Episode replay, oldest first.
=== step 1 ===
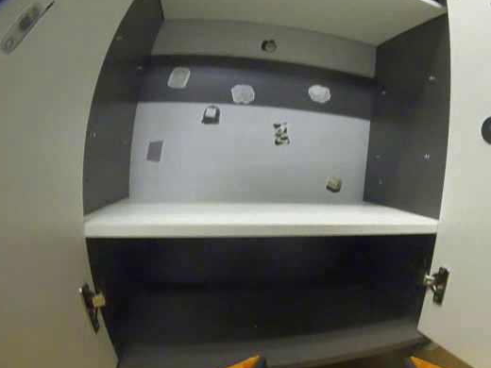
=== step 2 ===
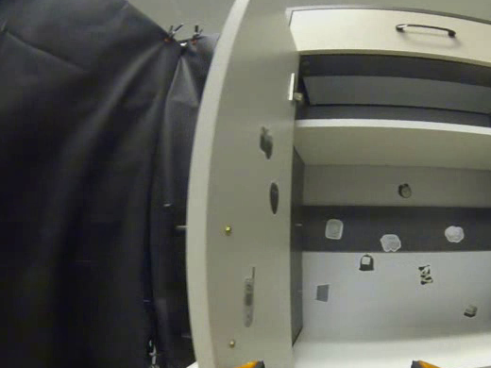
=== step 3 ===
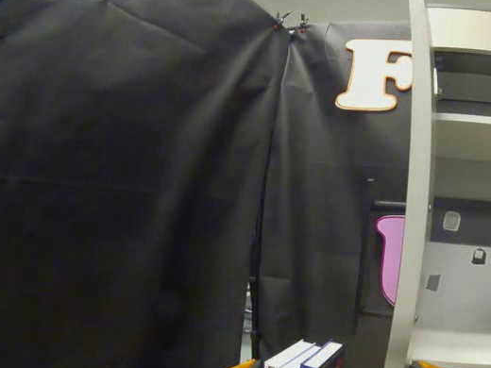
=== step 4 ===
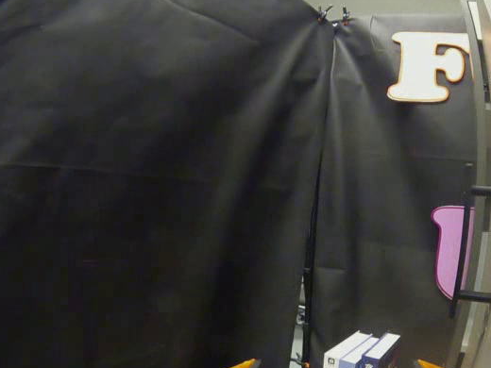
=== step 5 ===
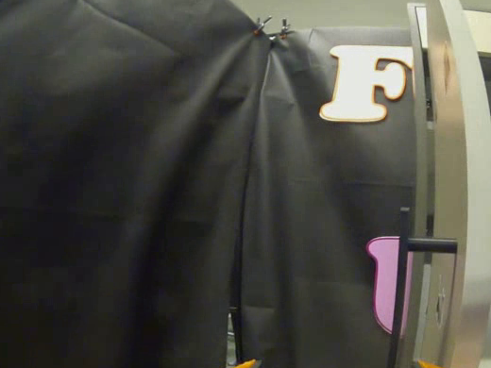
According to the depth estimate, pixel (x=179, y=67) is 567 mm from the camera.
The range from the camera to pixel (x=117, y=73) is 439 mm.
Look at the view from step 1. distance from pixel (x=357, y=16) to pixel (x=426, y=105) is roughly 264 mm
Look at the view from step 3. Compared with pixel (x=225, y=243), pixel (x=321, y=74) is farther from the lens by 136 mm.
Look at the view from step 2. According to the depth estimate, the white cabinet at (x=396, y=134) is 453 mm from the camera.
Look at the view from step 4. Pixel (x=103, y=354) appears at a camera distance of 385 mm.
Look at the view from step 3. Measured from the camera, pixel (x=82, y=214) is 445 mm away.
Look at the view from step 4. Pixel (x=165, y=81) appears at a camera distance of 463 mm.
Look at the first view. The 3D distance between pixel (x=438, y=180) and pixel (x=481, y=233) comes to 129 mm.
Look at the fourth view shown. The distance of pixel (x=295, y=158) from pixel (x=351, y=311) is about 511 mm.
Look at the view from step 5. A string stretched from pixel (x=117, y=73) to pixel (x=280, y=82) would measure 533 mm.
